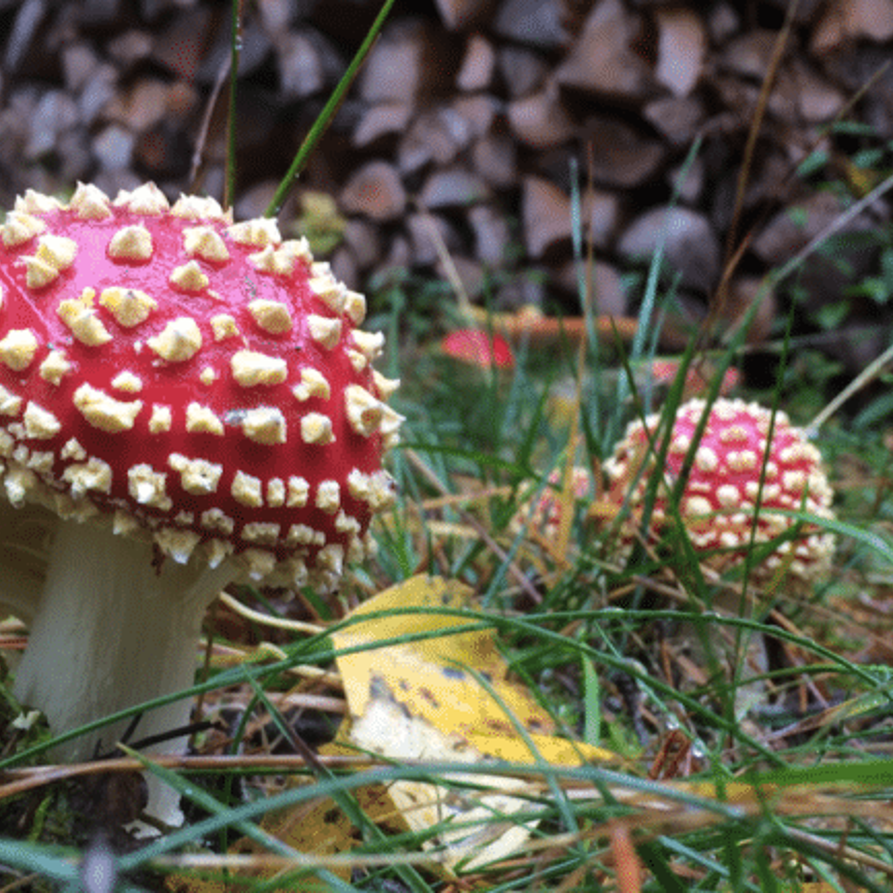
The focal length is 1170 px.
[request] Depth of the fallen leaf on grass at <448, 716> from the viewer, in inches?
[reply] 7.9 in
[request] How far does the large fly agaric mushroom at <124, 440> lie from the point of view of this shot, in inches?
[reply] 6.7 in
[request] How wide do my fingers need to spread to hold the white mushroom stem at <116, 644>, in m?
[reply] 0.030 m
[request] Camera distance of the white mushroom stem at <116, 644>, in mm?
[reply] 201 mm
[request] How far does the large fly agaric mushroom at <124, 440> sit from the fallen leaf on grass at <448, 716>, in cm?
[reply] 7.2 cm
